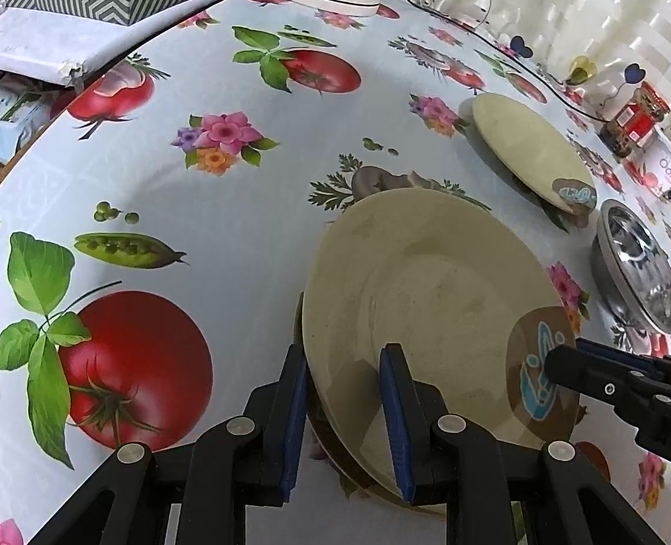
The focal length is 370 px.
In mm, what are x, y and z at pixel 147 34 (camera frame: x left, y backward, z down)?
(176, -252, -220)

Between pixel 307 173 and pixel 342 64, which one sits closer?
pixel 307 173

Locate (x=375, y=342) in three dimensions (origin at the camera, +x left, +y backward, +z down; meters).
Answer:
(-0.015, -0.136, 0.027)

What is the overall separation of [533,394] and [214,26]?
357 mm

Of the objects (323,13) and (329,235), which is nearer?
(329,235)

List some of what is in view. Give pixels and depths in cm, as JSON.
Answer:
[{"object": "jar", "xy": [635, 119], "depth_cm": 38.2}, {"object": "steel bowl", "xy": [638, 273], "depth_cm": 25.6}, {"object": "striped tray", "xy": [131, 6], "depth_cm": 21.8}]

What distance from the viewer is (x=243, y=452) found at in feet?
0.236

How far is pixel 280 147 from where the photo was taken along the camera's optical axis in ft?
0.667

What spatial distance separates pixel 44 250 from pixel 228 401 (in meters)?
0.113

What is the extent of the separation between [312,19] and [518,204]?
276 mm

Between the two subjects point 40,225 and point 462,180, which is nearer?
point 40,225

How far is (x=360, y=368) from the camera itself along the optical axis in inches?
5.00

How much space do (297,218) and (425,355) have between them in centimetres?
9.2

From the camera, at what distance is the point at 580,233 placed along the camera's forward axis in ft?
0.871

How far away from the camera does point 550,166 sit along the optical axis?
0.290m

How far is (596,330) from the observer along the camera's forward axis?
0.214 m

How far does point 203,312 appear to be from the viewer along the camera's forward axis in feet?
0.477

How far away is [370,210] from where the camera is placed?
150 mm
